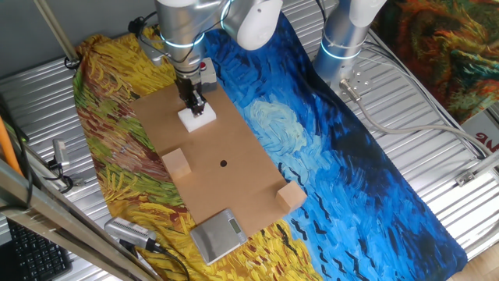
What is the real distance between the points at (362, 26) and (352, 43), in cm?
6.0
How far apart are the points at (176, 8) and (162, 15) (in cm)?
4.2
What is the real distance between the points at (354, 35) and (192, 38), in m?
0.472
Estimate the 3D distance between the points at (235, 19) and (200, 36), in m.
0.106
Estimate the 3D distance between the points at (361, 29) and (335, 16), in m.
0.079
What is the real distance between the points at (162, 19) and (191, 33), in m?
0.067
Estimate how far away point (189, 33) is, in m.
0.788
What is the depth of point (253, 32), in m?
0.750
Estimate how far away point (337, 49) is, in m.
1.064
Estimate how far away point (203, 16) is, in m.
0.766
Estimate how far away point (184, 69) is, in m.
0.880
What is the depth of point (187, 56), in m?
0.845
